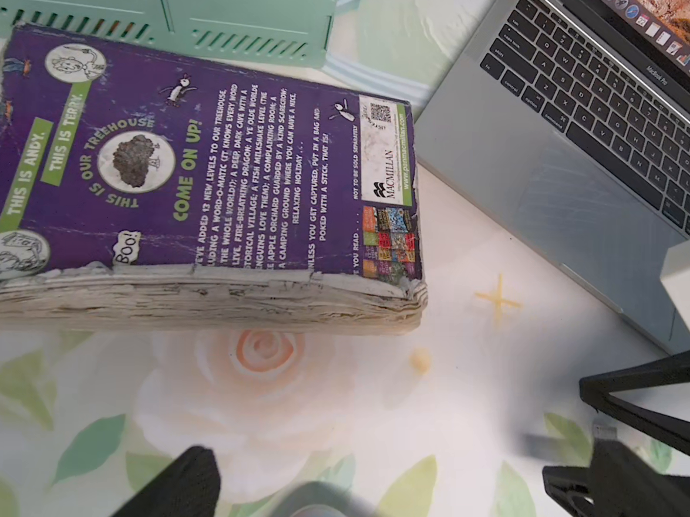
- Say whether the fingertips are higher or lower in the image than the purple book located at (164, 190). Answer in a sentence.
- In the image, the fingertips appear lower than the purple book located at (164, 190).
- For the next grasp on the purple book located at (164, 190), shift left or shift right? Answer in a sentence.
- I'm going with left.
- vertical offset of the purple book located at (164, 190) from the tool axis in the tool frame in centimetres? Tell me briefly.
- Around 2.2 cm up, I think.
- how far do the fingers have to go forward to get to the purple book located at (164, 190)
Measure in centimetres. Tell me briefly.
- Around 10.3 cm to go.
